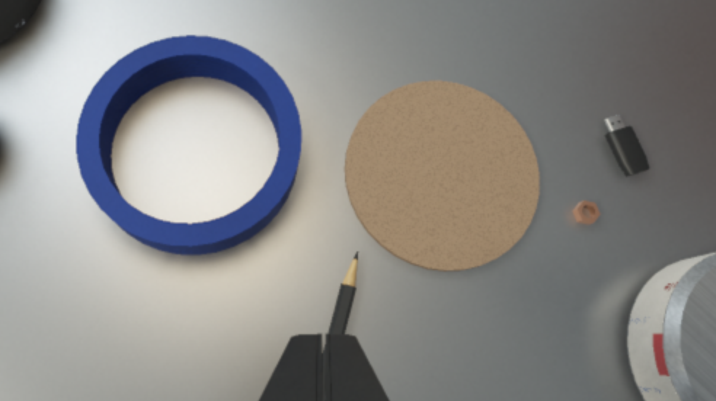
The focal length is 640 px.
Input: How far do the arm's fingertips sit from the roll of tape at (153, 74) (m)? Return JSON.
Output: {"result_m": 0.163}
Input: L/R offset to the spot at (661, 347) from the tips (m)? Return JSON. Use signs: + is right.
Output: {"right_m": 0.135}
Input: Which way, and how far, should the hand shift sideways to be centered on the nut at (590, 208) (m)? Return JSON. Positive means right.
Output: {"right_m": 0.125}
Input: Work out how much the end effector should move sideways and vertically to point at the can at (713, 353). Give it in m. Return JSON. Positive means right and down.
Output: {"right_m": 0.153, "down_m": 0.046}
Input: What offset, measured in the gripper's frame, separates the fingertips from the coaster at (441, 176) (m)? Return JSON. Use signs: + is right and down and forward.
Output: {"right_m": 0.055, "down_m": -0.008, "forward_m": 0.127}
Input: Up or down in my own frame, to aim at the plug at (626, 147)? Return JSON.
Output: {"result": "up"}
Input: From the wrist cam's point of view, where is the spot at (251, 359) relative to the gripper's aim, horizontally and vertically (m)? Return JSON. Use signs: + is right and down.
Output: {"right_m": -0.030, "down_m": 0.059}
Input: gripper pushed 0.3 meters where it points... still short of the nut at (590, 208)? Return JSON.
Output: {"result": false}
